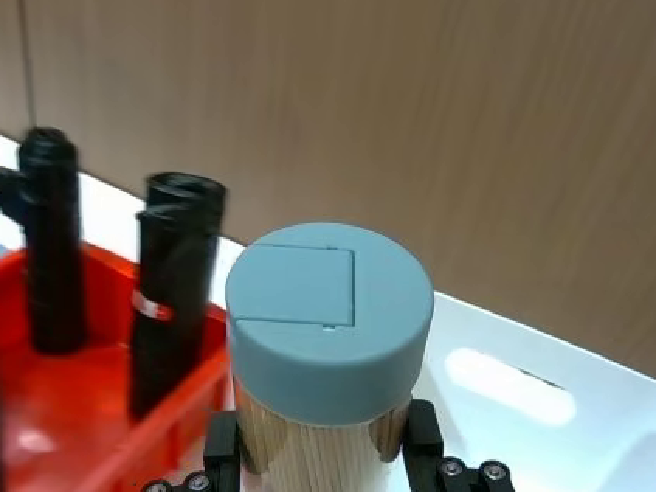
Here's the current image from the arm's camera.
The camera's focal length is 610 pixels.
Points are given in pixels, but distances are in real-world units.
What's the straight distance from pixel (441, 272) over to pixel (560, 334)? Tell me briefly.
10.3 cm or so.
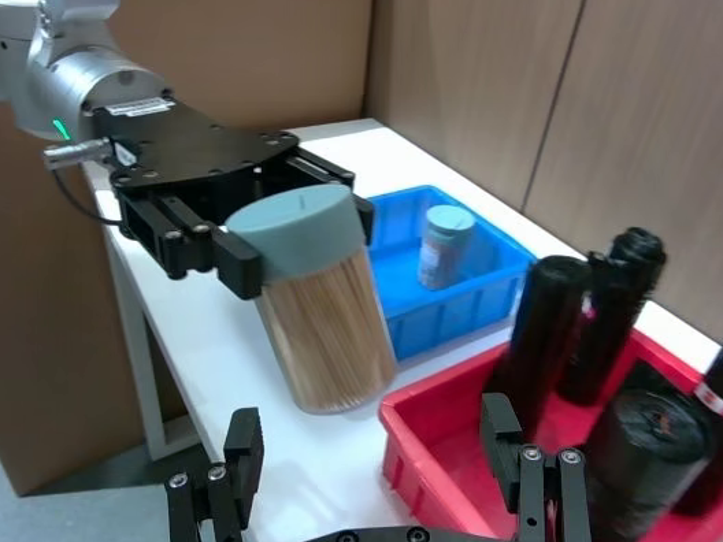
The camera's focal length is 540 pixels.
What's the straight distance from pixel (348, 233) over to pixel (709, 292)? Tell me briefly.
51.8 cm or so.
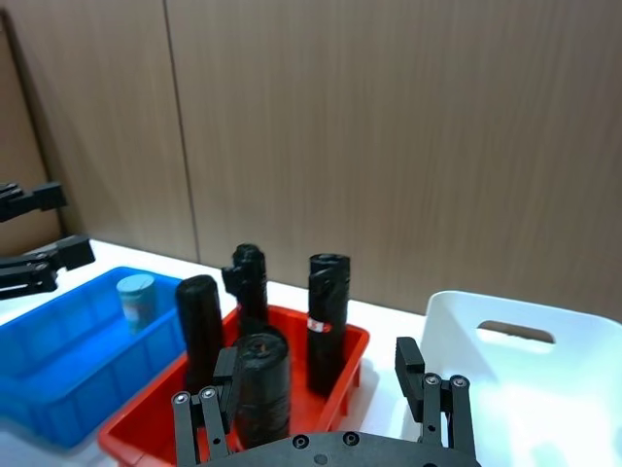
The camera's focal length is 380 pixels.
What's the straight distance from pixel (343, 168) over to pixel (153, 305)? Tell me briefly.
33.8 cm or so.
